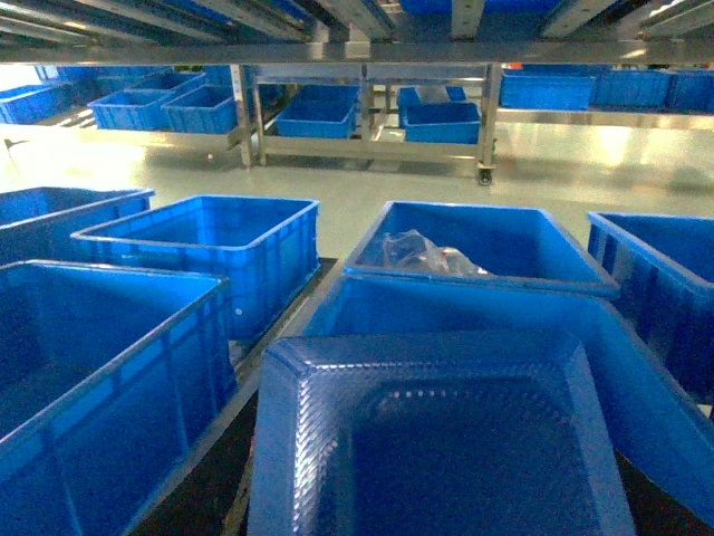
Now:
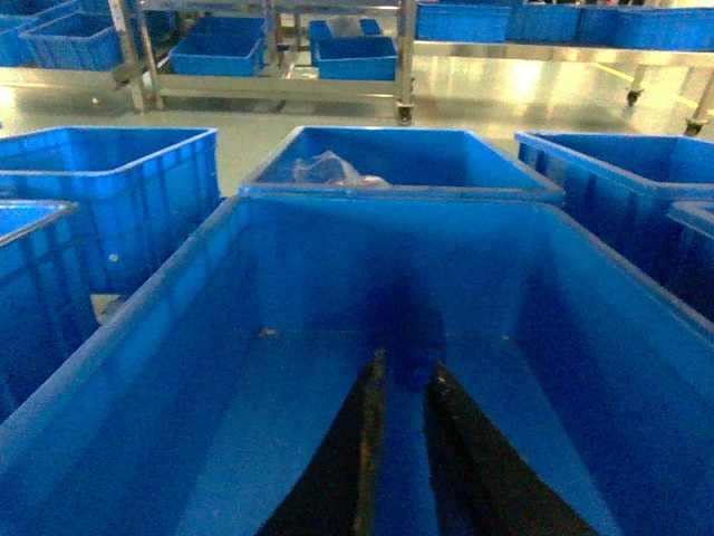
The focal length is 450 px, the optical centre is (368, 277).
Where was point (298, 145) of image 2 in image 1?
[387, 221]
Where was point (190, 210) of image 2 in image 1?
[294, 271]
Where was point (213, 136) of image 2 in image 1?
[316, 208]
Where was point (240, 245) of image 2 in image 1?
[343, 316]
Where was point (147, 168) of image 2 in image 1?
[269, 239]
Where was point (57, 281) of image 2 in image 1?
[211, 335]
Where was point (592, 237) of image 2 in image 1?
[635, 335]
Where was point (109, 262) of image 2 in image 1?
[236, 316]
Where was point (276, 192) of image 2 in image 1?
[372, 274]
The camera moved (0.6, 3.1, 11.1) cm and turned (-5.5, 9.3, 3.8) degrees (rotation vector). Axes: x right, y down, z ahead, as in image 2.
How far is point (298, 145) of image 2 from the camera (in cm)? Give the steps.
Match in image 1: (387, 221)
Lens distortion: small
With the camera's turn undone = (387, 221) rotated by (5.5, -9.3, -3.8) degrees = (308, 177)
Parallax in y = 177 - 145 = 32 px
Pixels from centre = 177 - 277 = -100 px
Depth = (focal length * move down - pixels from centre * move ahead) / parallax = (450 * 3.1 - (-100) * 11.1) / 32 = (1395 - (-1110)) / 32 = 2505 / 32 = 78.3 cm
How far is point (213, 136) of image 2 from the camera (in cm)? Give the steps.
Match in image 1: (316, 208)
Lens distortion: small
With the camera's turn undone = (316, 208) rotated by (5.5, -9.3, -3.8) degrees = (232, 166)
Parallax in y = 166 - 136 = 30 px
Pixels from centre = 166 - 277 = -111 px
Depth = (focal length * move down - pixels from centre * move ahead) / parallax = (450 * 3.1 - (-111) * 11.1) / 30 = (1395 - (-1232.1)) / 30 = 2627.1 / 30 = 87.6 cm
